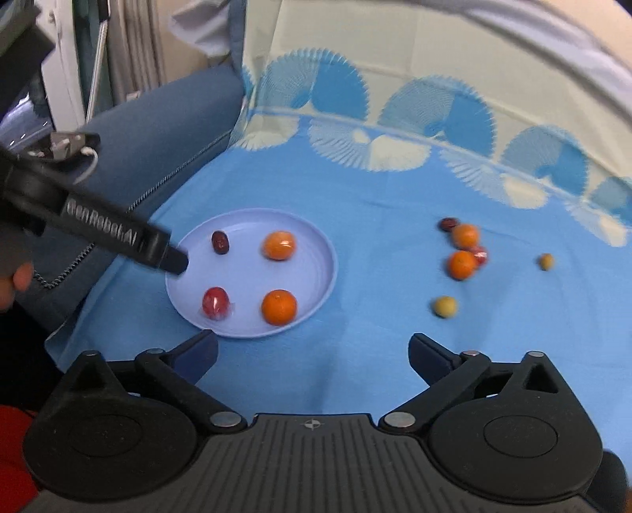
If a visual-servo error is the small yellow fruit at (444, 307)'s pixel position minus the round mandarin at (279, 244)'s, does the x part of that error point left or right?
right
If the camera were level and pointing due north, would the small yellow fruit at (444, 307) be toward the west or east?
east
